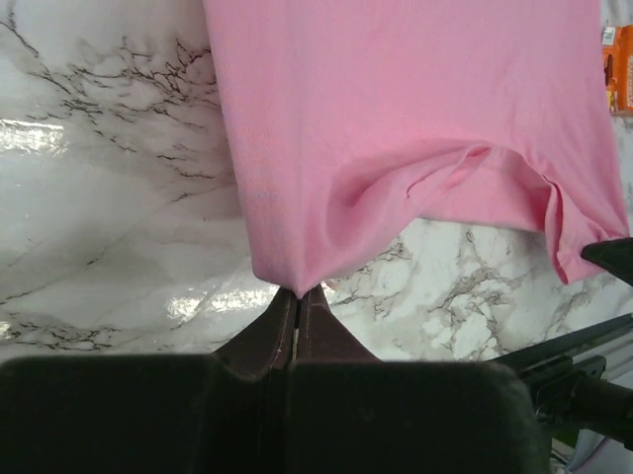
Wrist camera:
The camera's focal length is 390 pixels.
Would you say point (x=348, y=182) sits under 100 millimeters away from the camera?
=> No
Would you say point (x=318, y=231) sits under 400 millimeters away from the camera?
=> Yes
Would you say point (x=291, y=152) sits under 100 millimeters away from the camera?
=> No
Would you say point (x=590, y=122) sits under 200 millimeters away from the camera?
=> No
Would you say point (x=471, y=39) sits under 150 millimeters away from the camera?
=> No
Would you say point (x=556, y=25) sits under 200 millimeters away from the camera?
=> No
